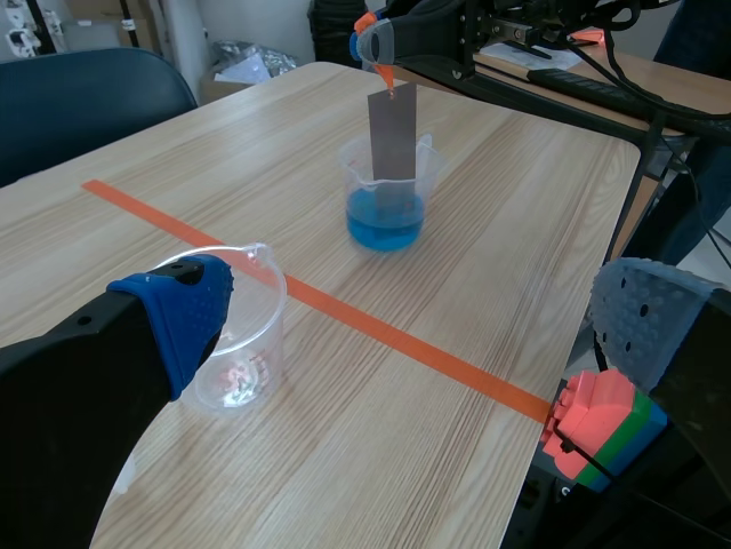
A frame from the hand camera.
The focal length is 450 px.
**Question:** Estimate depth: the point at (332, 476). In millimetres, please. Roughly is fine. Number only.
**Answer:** 278

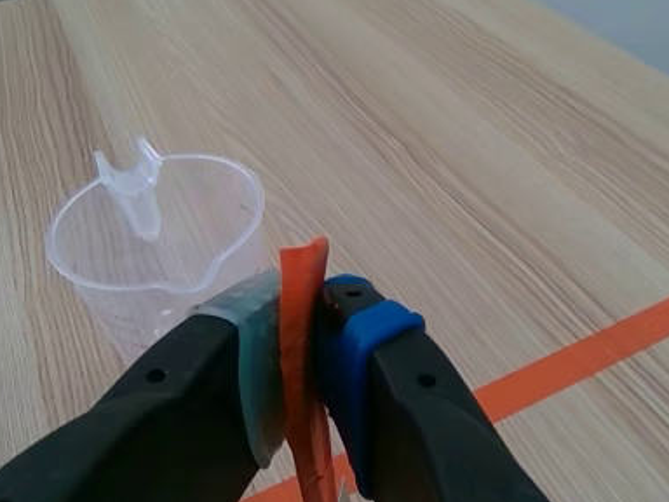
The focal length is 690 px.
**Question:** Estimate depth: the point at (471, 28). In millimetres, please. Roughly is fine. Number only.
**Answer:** 590

